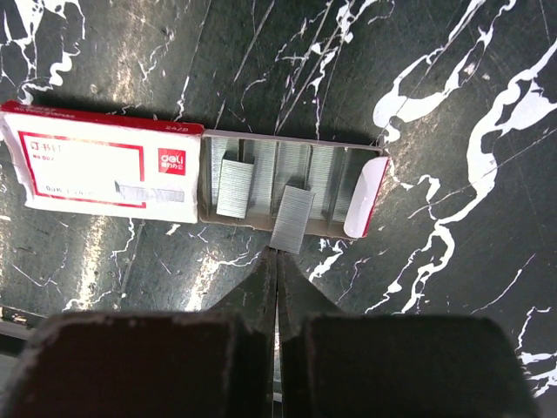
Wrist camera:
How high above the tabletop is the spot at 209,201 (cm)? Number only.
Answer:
0.0
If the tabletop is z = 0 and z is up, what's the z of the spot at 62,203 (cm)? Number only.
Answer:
1.5
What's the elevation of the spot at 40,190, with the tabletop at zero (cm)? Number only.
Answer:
1.5
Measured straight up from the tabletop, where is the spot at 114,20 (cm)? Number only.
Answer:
0.0
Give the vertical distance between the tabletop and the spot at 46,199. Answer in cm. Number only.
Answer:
1.5
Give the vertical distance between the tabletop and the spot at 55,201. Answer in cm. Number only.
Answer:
1.5
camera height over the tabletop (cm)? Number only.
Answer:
12.9
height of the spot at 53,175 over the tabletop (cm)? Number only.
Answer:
1.5
